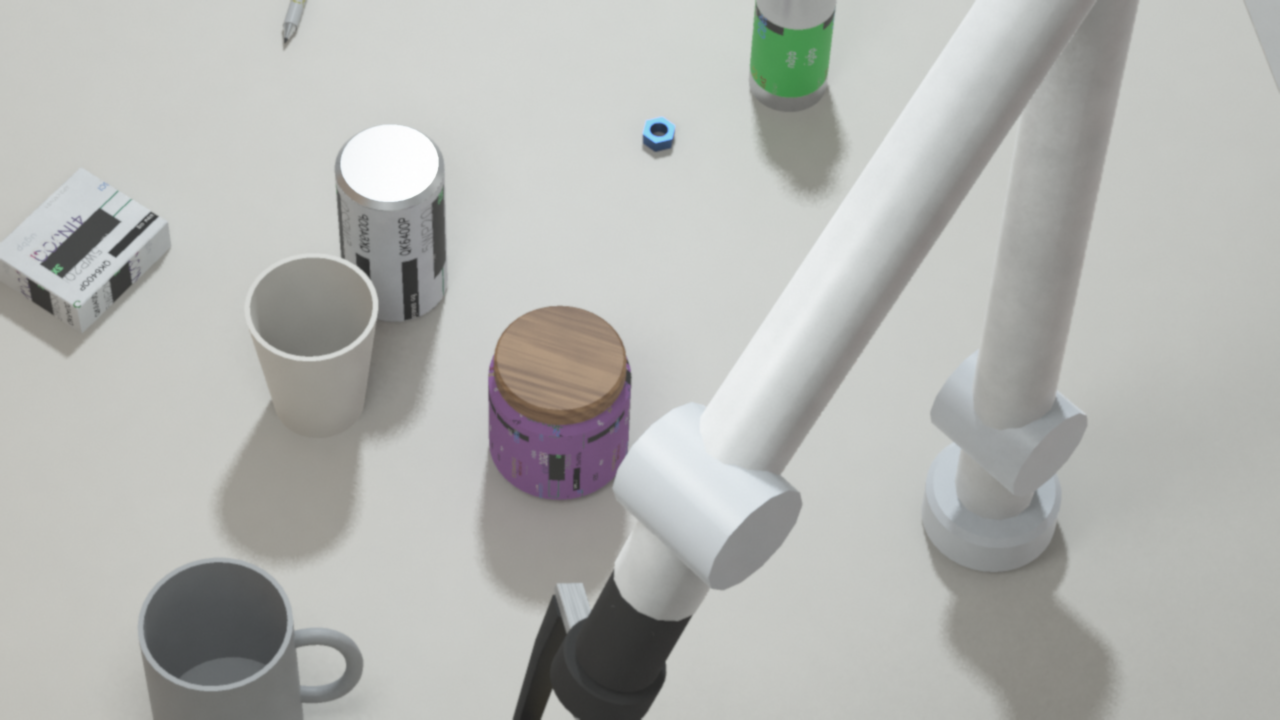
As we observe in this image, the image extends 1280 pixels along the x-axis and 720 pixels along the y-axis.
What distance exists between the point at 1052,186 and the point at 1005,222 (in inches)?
2.37

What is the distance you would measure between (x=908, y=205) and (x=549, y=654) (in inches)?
13.89

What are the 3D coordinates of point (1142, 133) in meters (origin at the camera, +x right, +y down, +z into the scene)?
(0.329, -0.148, 2.225)

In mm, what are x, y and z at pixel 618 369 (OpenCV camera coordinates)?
(-13, 6, 1989)

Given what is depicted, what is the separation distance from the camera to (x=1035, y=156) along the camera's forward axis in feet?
5.68

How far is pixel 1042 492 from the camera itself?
2019 millimetres

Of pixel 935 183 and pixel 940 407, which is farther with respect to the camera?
pixel 940 407

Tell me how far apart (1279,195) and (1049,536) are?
32.2 centimetres

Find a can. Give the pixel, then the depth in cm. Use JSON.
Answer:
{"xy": [394, 217], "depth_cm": 202.8}

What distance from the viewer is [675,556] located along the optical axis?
1.62m

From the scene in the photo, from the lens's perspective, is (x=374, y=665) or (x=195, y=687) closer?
(x=195, y=687)

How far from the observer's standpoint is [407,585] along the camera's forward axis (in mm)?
2010

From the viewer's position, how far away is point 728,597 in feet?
6.60

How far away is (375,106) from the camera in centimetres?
221.9

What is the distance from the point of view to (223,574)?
1898 millimetres

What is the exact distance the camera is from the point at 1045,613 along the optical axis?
2012 millimetres

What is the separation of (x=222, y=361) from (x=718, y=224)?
32.9 cm

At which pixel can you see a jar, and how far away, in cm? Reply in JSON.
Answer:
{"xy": [559, 402], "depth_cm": 197.5}

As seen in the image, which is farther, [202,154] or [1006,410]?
[202,154]
